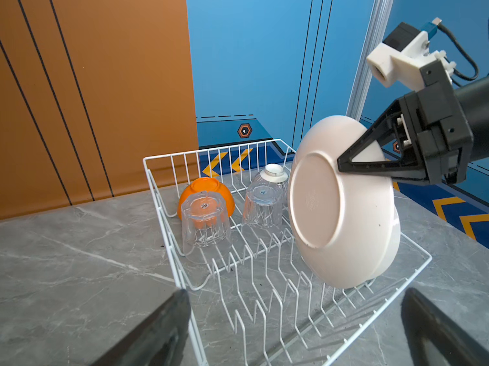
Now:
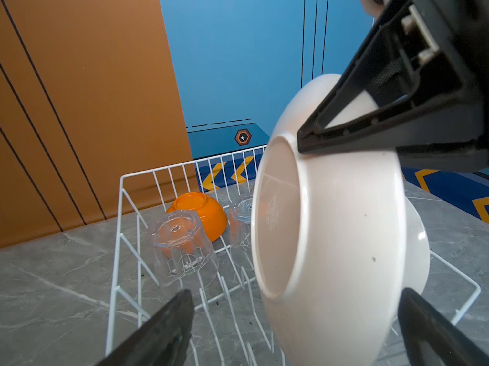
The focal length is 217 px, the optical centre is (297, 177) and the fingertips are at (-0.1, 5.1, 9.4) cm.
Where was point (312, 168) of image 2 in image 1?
[346, 180]
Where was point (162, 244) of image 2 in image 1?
[198, 217]
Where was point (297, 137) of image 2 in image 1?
[337, 161]
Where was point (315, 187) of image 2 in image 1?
[348, 190]
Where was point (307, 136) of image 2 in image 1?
[344, 163]
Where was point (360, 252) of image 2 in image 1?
[373, 222]
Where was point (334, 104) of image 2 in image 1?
[360, 147]
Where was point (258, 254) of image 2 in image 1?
[298, 224]
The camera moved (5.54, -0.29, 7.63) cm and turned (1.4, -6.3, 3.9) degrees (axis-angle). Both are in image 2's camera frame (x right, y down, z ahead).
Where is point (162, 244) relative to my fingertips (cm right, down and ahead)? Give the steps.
In image 1: (198, 217)
Lens distortion: small
Corrected for the turn = (198, 217) rotated by (-1.4, 6.3, -3.9) degrees = (228, 226)
Parallax in x = 228 - 162 = 66 px
Pixels from centre = 228 - 297 = -69 px
Depth = (focal length × move right - pixels from centre × move ahead) / parallax = (217 × 5.54 - (-69) × 7.63) / 66 = (1202.18 - (-526.47)) / 66 = 1728.65 / 66 = 26.2 cm
Right of the camera ≈ -16.2 cm
Down from the camera ≈ 7.6 cm
Offset = (right, down, depth) - fingertips = (-16.2, 7.6, 26.2) - (-0.1, 5.1, 9.4) = (-16.1, 2.5, 16.8) cm
Would the fingertips close on that exact spot? no
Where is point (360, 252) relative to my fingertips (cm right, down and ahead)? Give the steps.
In image 1: (373, 222)
Lens distortion: small
Corrected for the turn = (373, 222) rotated by (-1.4, 6.3, -3.9) degrees = (405, 223)
Parallax in x = 405 - 360 = 45 px
Pixels from centre = 405 - 297 = 108 px
Depth = (focal length × move right - pixels from centre × move ahead) / parallax = (217 × 5.54 - 108 × 7.63) / 45 = (1202.18 - 824.04) / 45 = 378.14 / 45 = 8.4 cm
Right of the camera ≈ 2.4 cm
Down from the camera ≈ 2.7 cm
Offset = (right, down, depth) - fingertips = (2.4, 2.7, 8.4) - (-0.1, 5.1, 9.4) = (2.5, -2.4, -1.0) cm
Would the fingertips close on that exact spot? no
